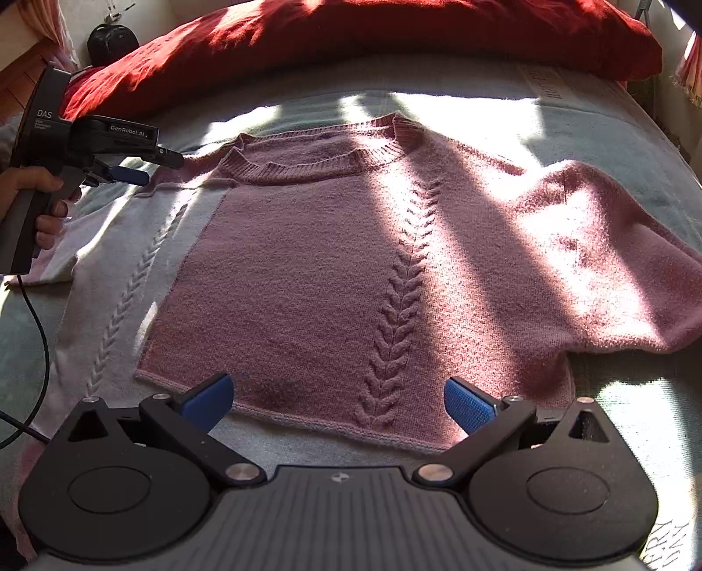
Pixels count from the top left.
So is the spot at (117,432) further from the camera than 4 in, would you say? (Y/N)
N.
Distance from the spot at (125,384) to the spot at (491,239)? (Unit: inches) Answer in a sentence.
The distance is about 11.3 in.
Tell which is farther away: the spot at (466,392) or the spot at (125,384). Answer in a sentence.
The spot at (125,384) is further.
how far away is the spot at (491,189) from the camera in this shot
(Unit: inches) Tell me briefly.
Around 9.1 in.
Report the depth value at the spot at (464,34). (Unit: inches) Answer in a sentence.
The spot at (464,34) sits about 14.2 in away.
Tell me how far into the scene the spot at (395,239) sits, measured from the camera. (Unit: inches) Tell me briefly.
Close to 8.6 in.
